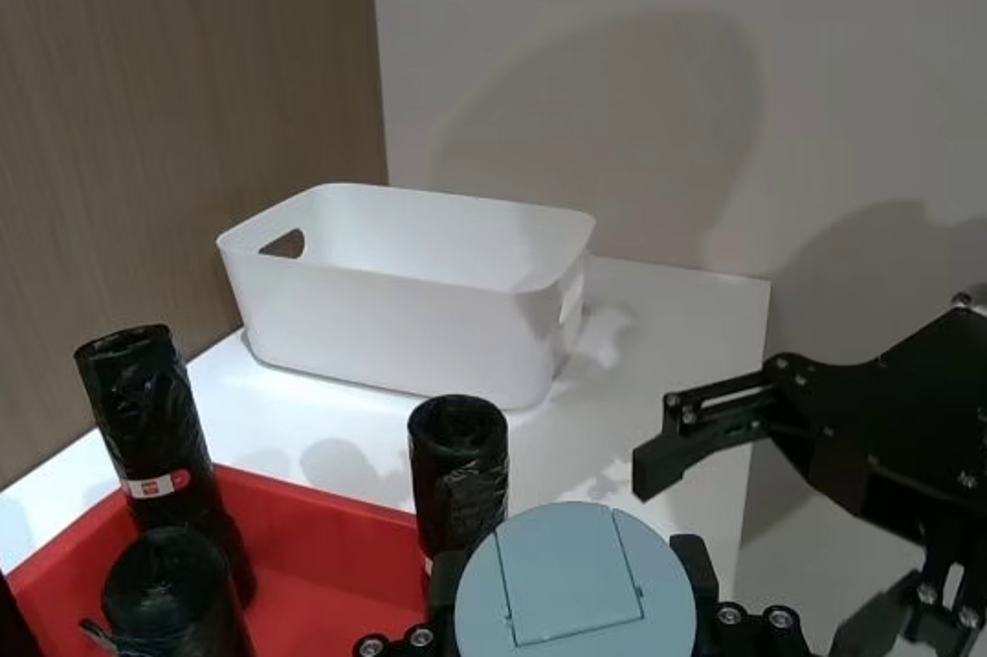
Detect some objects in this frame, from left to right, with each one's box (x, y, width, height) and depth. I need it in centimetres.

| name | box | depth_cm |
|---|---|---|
| black plastic bag roll | [75, 325, 180, 281] | 35.0 |
| white plastic bin | [216, 184, 378, 225] | 54.7 |
| black plastic bag roll | [407, 395, 101, 165] | 29.9 |

